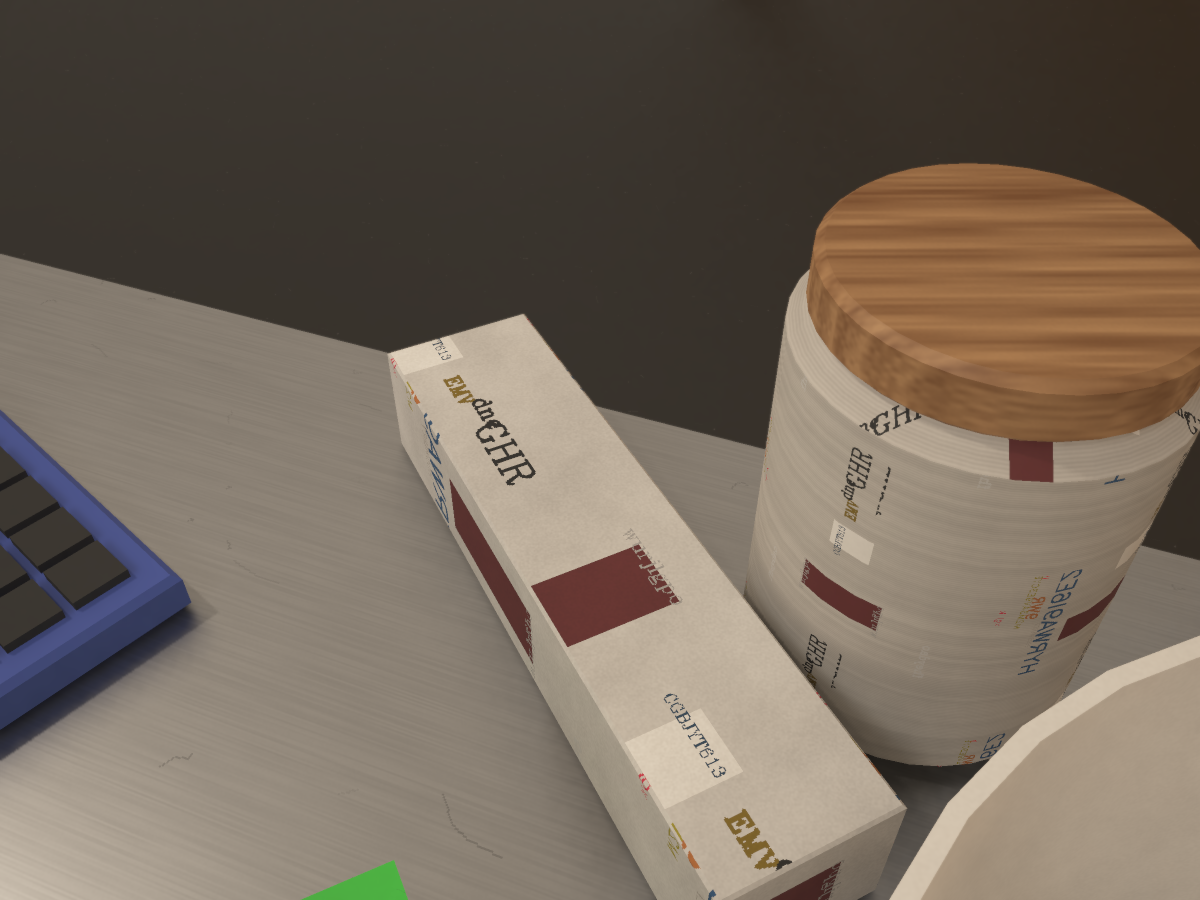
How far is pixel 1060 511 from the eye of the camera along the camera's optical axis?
0.21 m

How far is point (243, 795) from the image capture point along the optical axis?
268 millimetres

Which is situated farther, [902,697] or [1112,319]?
[902,697]

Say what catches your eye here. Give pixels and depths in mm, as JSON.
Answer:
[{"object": "jar", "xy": [969, 446], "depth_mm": 204}]

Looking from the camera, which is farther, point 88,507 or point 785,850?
point 88,507

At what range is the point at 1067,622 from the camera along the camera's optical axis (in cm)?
23.6

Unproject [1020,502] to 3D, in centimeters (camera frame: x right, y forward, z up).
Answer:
(7.9, 20.5, -1.0)

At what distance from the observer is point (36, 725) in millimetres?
282

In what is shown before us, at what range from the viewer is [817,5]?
2.91 m

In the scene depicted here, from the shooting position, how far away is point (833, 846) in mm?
220

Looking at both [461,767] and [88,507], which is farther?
[88,507]

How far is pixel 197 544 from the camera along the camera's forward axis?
0.33 meters

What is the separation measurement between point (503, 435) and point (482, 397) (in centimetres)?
1.8

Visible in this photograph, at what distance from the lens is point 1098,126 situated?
2.42m

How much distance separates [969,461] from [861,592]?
0.05 meters

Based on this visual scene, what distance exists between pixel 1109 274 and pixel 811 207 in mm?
2025

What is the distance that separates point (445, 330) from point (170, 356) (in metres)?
1.49

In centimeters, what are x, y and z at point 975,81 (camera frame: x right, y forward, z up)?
(88.4, 258.3, 86.7)
